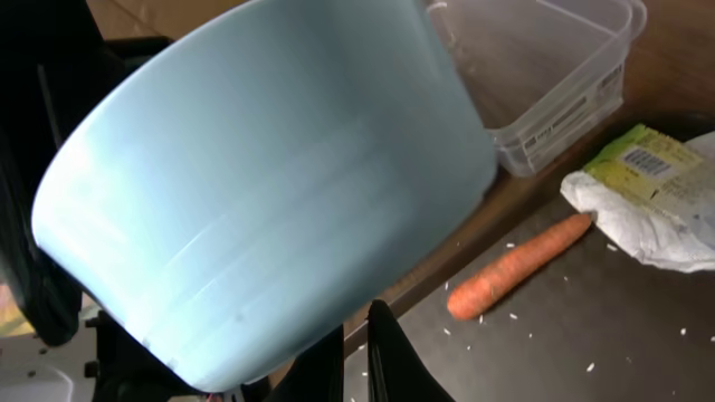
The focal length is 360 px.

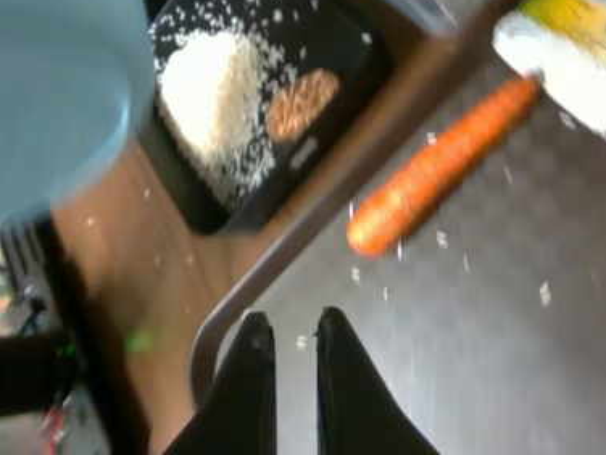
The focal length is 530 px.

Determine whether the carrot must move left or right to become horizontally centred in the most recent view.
Left
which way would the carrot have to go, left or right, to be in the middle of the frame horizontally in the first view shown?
Left
